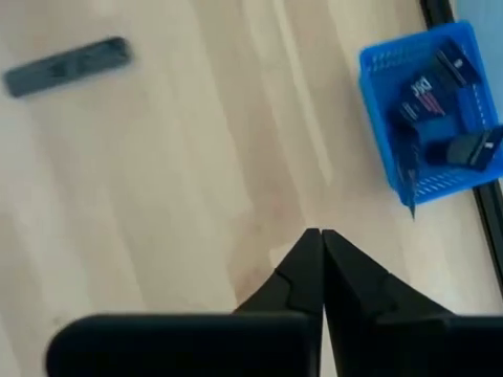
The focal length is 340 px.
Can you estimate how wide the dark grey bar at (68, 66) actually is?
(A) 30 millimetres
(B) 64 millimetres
A
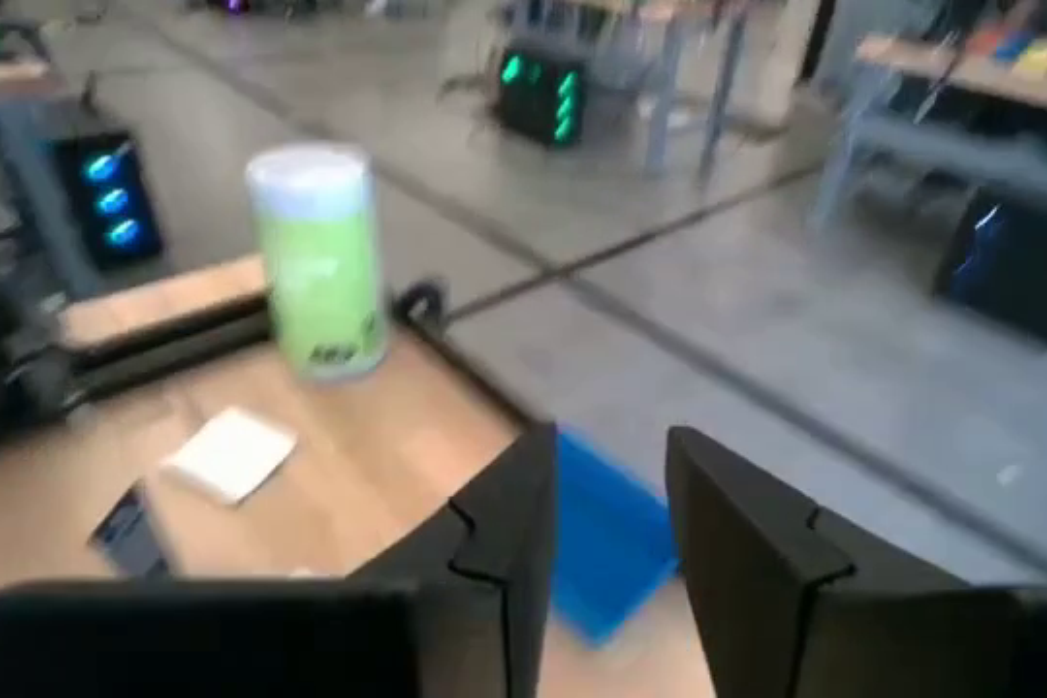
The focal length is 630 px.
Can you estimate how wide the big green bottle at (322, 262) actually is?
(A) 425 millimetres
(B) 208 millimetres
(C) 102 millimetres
C
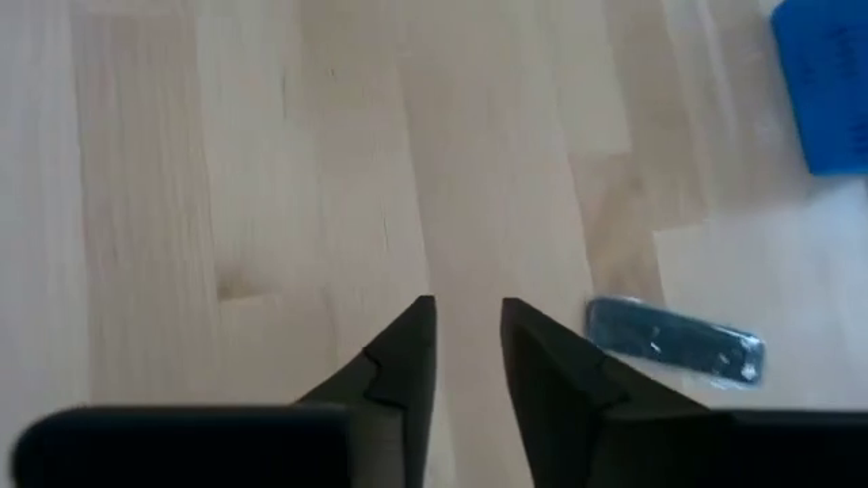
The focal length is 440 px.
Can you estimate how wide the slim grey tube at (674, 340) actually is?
30 millimetres.
